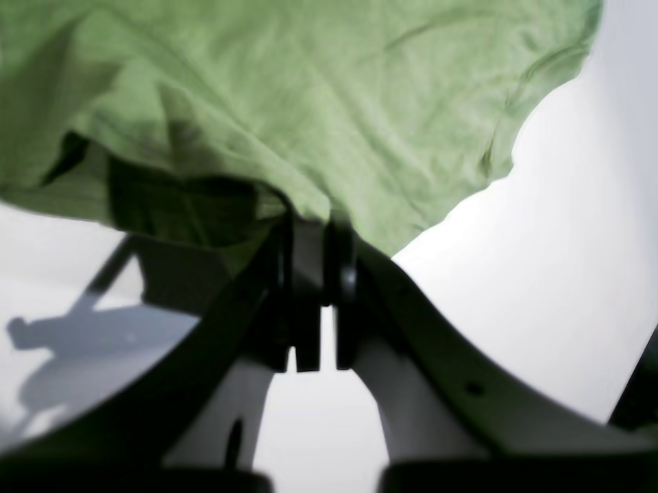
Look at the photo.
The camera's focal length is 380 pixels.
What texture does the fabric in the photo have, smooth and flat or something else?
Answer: Soft with wrinkles and folds
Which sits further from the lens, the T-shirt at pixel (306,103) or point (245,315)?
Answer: the T-shirt at pixel (306,103)
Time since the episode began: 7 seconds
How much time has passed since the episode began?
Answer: 7 seconds
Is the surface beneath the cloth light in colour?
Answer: Yes, the surface beneath the cloth is light in colour.
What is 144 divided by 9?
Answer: 144 divided by 9 is 16.
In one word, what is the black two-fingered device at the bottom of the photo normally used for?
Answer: Gripping
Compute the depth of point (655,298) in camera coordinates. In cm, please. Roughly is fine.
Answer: ~55 centimetres
